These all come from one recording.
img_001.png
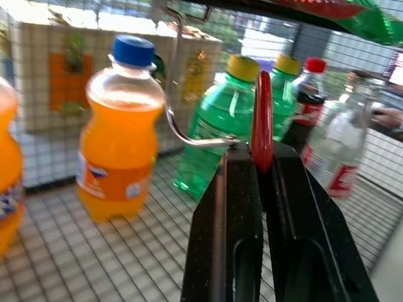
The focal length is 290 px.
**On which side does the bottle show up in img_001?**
Left.

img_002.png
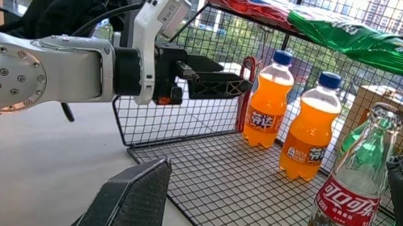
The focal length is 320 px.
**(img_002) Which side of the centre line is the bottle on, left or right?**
Right.

